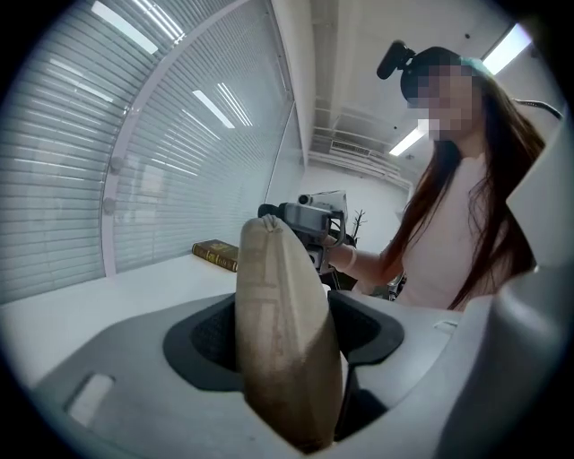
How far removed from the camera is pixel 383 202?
11.336 ft

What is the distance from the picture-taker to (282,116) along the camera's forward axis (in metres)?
1.07

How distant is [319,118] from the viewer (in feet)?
8.72

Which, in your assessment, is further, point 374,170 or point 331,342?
point 374,170

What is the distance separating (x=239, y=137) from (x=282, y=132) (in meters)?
0.72

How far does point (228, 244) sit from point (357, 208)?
367.4cm

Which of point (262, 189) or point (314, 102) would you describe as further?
point (314, 102)

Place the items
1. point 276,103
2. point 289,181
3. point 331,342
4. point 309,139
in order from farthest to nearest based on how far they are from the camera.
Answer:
point 309,139 → point 289,181 → point 276,103 → point 331,342

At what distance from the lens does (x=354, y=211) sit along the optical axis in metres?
3.49

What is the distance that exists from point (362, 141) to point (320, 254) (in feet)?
12.76

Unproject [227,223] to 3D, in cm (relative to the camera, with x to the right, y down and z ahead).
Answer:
(-35.5, -1.6, 76.0)

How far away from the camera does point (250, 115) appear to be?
64.5 cm

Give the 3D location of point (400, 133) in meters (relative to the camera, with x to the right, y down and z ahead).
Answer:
(2.394, -1.982, 2.023)

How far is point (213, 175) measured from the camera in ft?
1.80

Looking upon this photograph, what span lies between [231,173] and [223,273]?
1.703 feet

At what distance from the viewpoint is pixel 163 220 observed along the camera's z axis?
36.4cm

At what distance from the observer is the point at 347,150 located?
2.92 m
